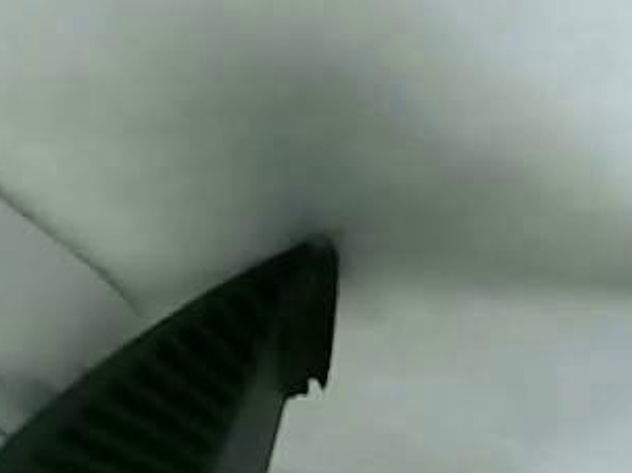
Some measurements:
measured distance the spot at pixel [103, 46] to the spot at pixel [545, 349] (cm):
9
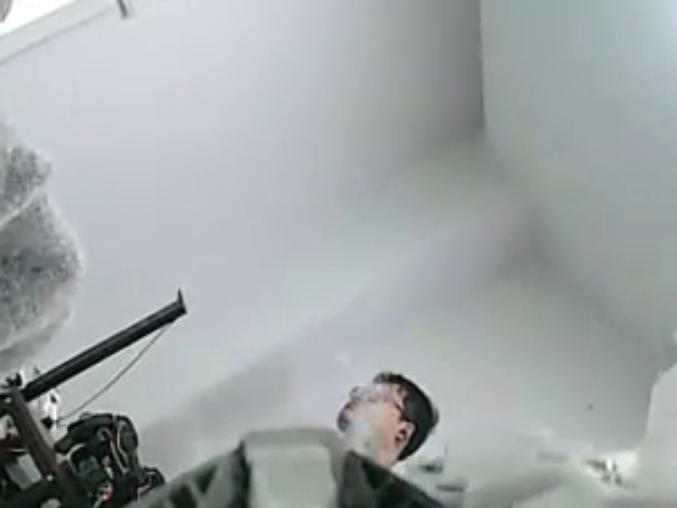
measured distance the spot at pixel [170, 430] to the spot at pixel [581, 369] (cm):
154
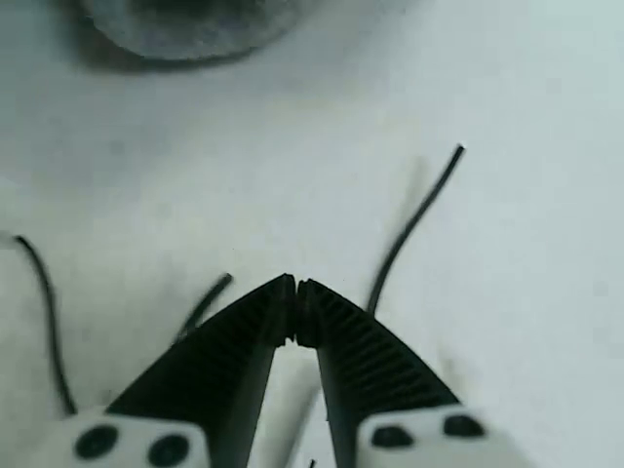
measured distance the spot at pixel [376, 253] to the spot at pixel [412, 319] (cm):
4
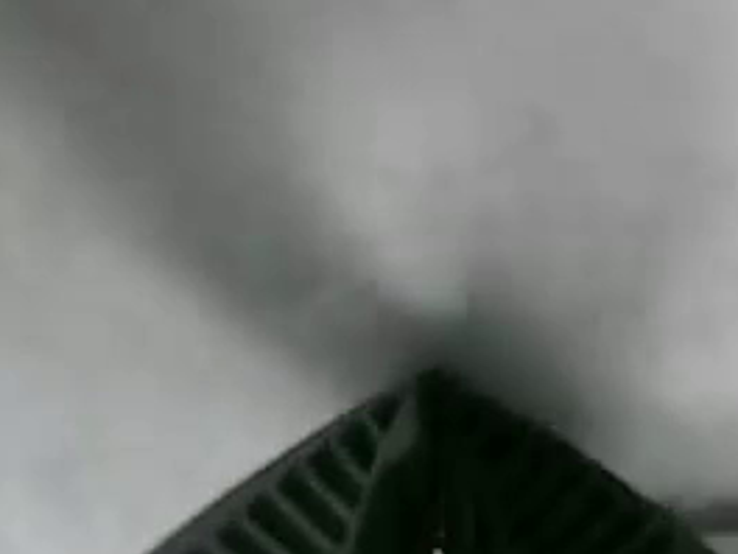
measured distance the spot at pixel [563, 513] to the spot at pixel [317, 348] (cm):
3
